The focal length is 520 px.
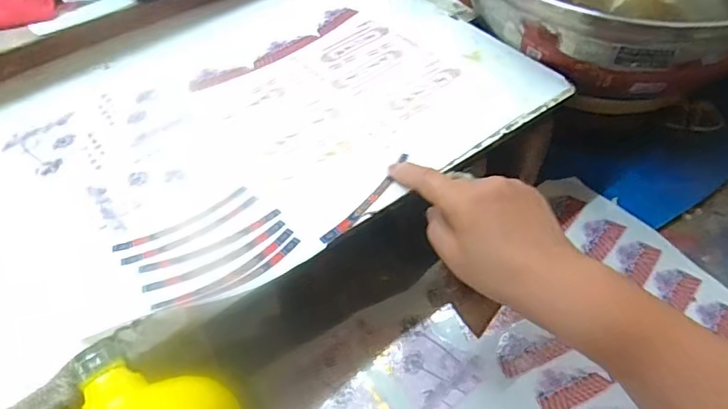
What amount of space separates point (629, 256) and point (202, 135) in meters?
0.433

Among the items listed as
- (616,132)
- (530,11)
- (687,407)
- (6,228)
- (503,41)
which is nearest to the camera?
(687,407)

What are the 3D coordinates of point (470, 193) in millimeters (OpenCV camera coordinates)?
(74, -8, 358)

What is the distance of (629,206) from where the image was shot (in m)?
0.560

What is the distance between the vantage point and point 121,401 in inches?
11.59

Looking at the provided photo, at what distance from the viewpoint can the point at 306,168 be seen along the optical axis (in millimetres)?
428

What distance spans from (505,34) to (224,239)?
342mm

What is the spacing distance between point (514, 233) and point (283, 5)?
414 mm

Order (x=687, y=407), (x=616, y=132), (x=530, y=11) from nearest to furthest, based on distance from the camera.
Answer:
(x=687, y=407) → (x=530, y=11) → (x=616, y=132)

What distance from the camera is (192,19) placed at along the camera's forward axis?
59.3 centimetres

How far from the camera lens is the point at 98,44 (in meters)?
0.582

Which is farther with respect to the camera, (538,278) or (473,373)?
(473,373)

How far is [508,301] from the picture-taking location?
34.9 cm

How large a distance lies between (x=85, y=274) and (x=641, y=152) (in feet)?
1.918

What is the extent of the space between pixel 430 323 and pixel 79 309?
288 millimetres

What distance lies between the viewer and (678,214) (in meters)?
0.556

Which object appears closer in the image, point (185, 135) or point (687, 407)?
point (687, 407)

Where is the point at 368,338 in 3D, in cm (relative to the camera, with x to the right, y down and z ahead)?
(0.5, 12.3, 47.9)

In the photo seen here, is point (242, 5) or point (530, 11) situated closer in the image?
point (530, 11)

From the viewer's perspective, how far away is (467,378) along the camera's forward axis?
446 millimetres

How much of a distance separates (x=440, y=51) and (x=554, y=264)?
0.912 ft

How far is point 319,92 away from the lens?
1.635ft

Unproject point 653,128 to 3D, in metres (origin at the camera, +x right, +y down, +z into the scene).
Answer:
(0.342, -0.090, 0.615)
